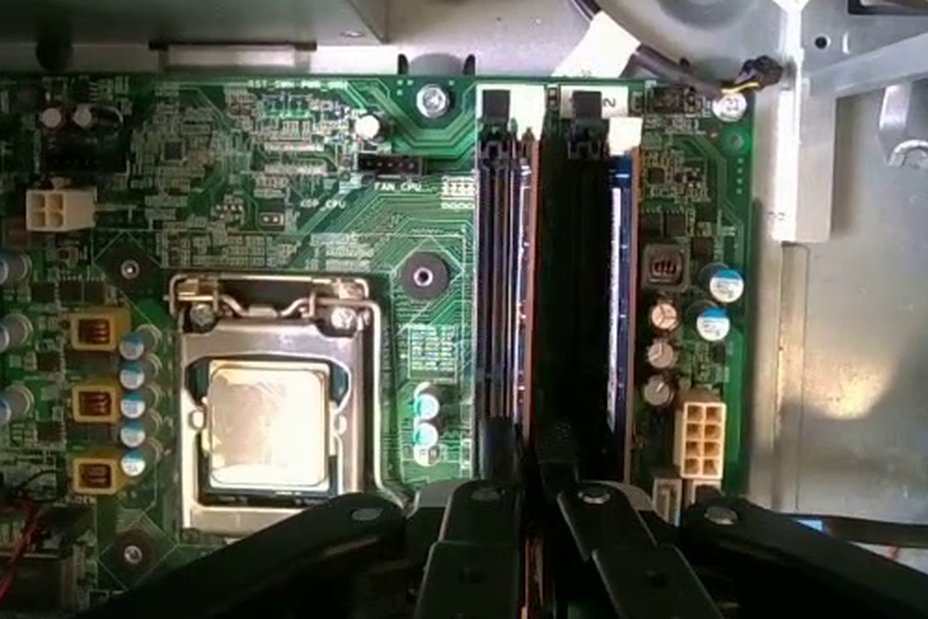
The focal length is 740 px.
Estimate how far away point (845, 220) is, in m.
0.196
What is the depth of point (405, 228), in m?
0.184
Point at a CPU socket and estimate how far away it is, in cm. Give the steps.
Position in the image: (276, 351)
Endpoints: (179, 405), (368, 405)
Size in pixels = 368 - 179 = 189 px
Physical size ≈ 4.7 cm
Distance from the camera = focal length × physical size / size in pixels = 740 × 4.7 / 189 = 18.4 cm
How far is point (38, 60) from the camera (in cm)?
19.3
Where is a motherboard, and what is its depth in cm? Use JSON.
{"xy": [187, 308], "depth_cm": 18.4}
